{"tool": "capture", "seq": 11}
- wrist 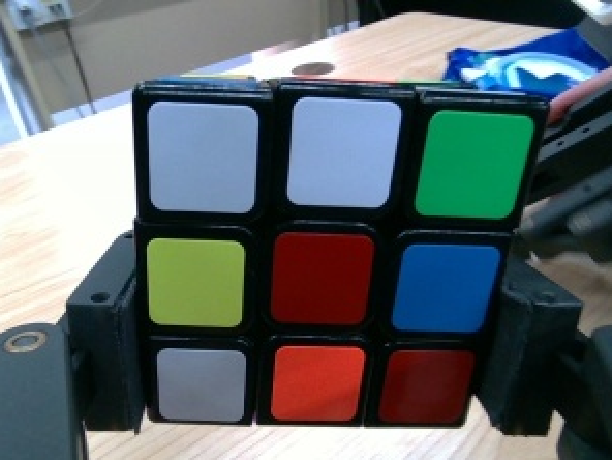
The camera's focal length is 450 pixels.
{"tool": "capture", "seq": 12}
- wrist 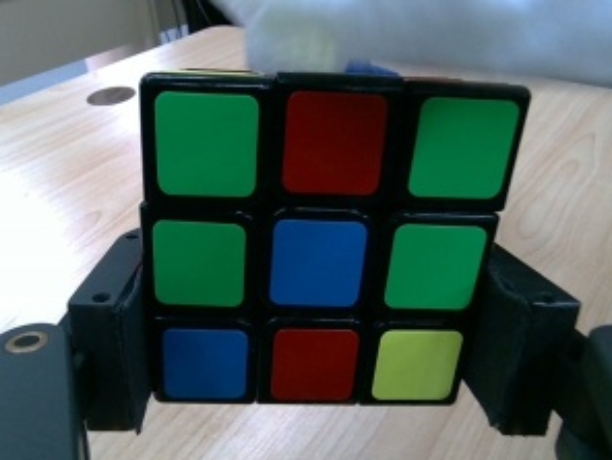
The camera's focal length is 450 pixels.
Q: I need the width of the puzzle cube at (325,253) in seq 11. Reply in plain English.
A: To grasp the puzzle cube at (325,253) in seq 11, the gripper must open about 6.2 centimetres.
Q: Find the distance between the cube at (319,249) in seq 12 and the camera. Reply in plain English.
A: The distance between the lens and the cube at (319,249) in seq 12 is 7.9 centimetres.
